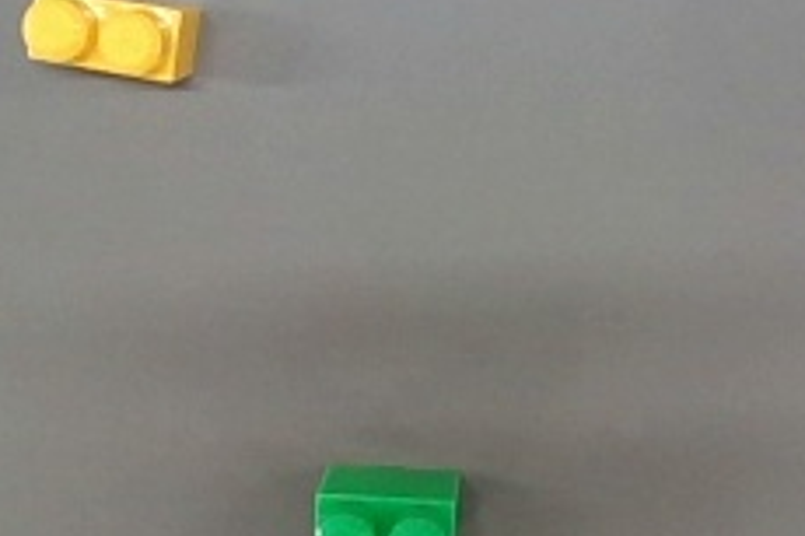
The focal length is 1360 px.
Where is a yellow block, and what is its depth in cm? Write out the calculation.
Location: (113, 36)
Edge pixels: (22, 19), (198, 49)
Span in pixels = sqrt((198 - 22)**2 + (49 - 19)**2) = 179 px
Real span ~ 7.2 cm
Depth = focal length * real span / span in pixels = 1360 * 7.2 / 179 = 54.7 cm
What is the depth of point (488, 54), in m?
0.606
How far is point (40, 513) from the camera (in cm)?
64.4
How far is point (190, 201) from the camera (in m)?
0.618
